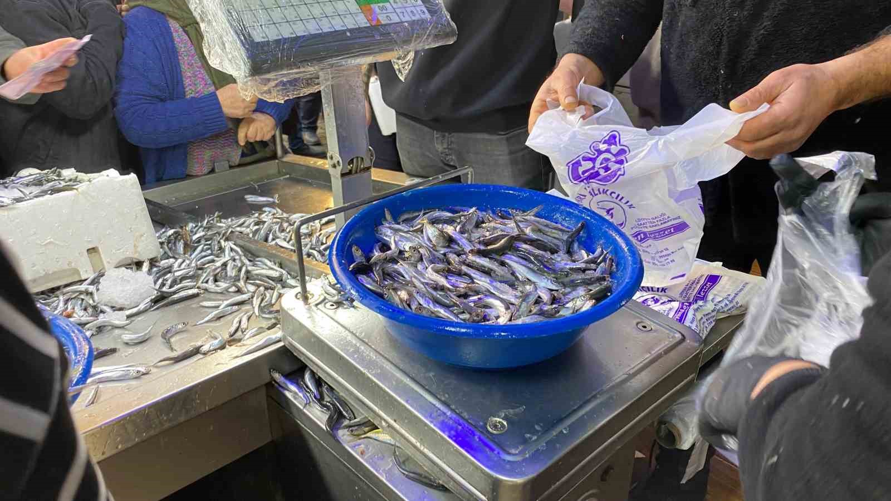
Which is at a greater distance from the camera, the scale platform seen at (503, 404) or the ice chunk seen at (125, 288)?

ice chunk

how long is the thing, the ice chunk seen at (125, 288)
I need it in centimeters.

9.0

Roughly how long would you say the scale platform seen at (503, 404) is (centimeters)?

43.8

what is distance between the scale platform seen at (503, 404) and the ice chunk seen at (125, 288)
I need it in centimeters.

68.7

